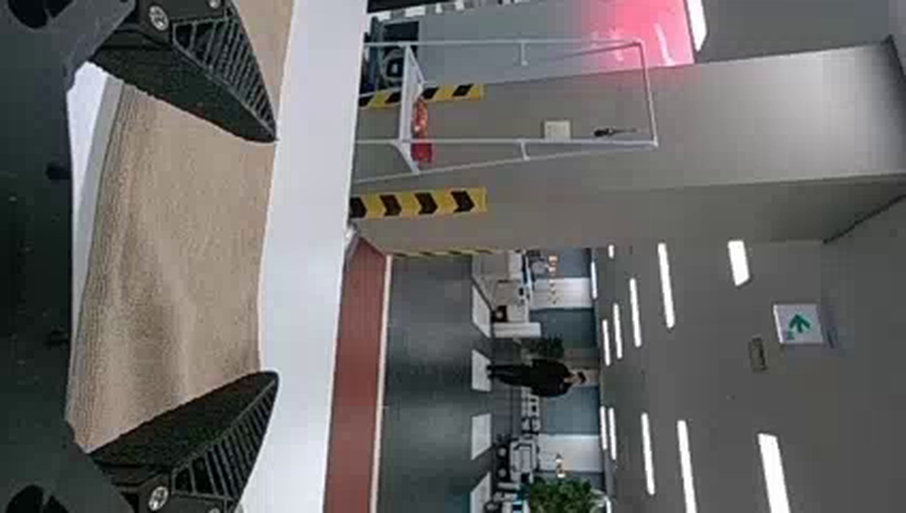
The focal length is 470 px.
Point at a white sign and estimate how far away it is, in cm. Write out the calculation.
Position in the image: (798, 319)
Edges: (799, 304), (799, 343)
Size in pixels = 343 − 304 = 39 px
Real size ≈ 22.3 cm
Distance = focal length × real size / size in pixels = 470 × 22.3 / 39 = 268.7 cm
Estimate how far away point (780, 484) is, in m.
3.294
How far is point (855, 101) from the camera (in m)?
2.059
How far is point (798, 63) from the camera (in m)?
2.171
